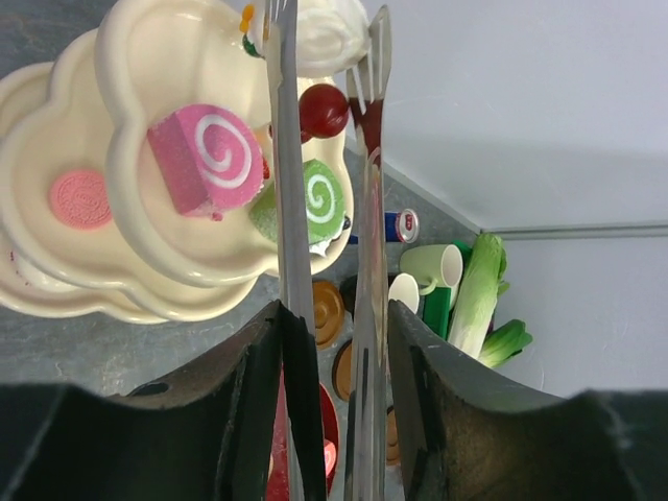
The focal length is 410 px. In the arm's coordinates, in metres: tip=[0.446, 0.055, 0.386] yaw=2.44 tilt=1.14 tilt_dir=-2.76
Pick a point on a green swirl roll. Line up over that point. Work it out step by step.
Green swirl roll: pixel (314, 203)
Where the gripper would land: (122, 291)
Gap right in the picture ≈ 0.074 m
Gap up in the picture ≈ 0.059 m
Picture right, in the arm's axes = (cos(yaw), sin(yaw)) = (cos(2.44), sin(2.44)) = (-0.764, 0.645)
Picture up, in the arm's axes = (-sin(yaw), cos(yaw)) = (-0.645, -0.764)
Move = gap right × picture right + gap up × picture up = 0.074 × (-0.764, 0.645) + 0.059 × (-0.645, -0.764) = (-0.095, 0.003) m
Target = tip + move = (0.446, 0.055) + (-0.095, 0.003) = (0.351, 0.058) m
Distance to move = √((-0.095)² + 0.003²) = 0.095 m
Lined up already (within 0.02 m)? 0.095 ≥ 0.02, so no
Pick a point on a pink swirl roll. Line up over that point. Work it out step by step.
Pink swirl roll: pixel (205, 156)
Where the gripper would land: (122, 291)
Gap right in the picture ≈ -0.005 m (as if seen from straight overhead; perspective puts the point's pixel right of the landing spot)
Gap up in the picture ≈ 0.073 m
Picture right, in the arm's axes = (cos(yaw), sin(yaw)) = (cos(2.44), sin(2.44)) = (-0.764, 0.645)
Picture up, in the arm's axes = (-sin(yaw), cos(yaw)) = (-0.645, -0.764)
Move = gap right × picture right + gap up × picture up = -0.005 × (-0.764, 0.645) + 0.073 × (-0.645, -0.764) = (-0.043, -0.059) m
Target = tip + move = (0.446, 0.055) + (-0.043, -0.059) = (0.403, -0.004) m
Distance to move = √((-0.043)² + (-0.059)²) = 0.073 m
Lined up already (within 0.02 m)? 0.073 ≥ 0.02, so no
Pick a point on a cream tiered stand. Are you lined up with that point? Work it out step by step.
Cream tiered stand: pixel (126, 63)
Where the gripper would land: (122, 291)
Gap right in the picture ≈ -0.038 m
Gap up in the picture ≈ 0.120 m
Picture right, in the arm's axes = (cos(yaw), sin(yaw)) = (cos(2.44), sin(2.44)) = (-0.764, 0.645)
Picture up, in the arm's axes = (-sin(yaw), cos(yaw)) = (-0.645, -0.764)
Move = gap right × picture right + gap up × picture up = -0.038 × (-0.764, 0.645) + 0.120 × (-0.645, -0.764) = (-0.048, -0.116) m
Target = tip + move = (0.446, 0.055) + (-0.048, -0.116) = (0.398, -0.061) m
Distance to move = √((-0.048)² + (-0.116)²) = 0.126 m
Lined up (within 0.02 m)? 0.126 ≥ 0.02, so no
